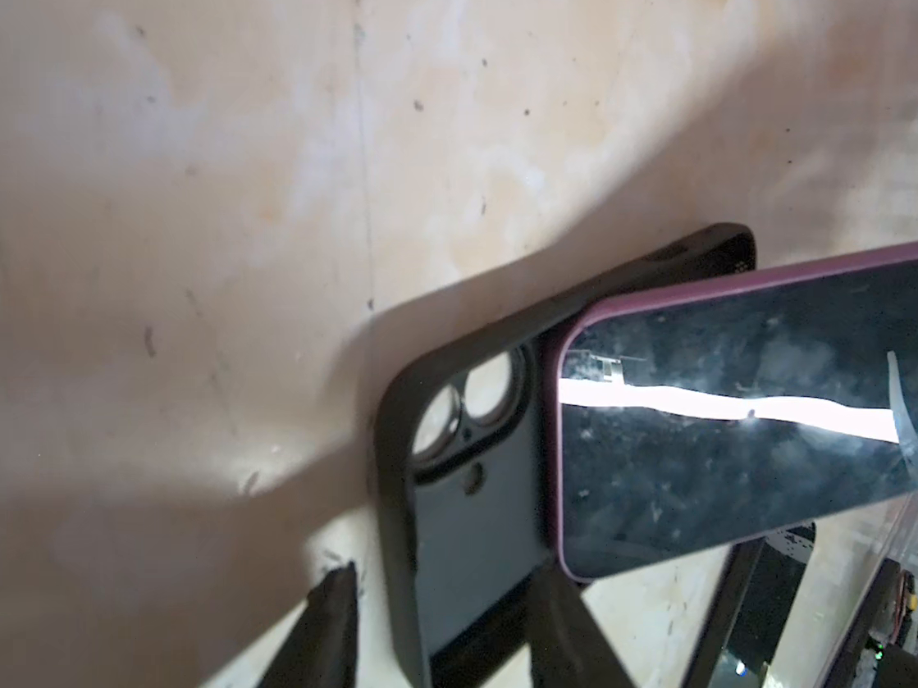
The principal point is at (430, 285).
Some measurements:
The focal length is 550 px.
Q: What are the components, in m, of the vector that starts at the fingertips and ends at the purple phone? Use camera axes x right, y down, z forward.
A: (0.092, -0.020, 0.050)
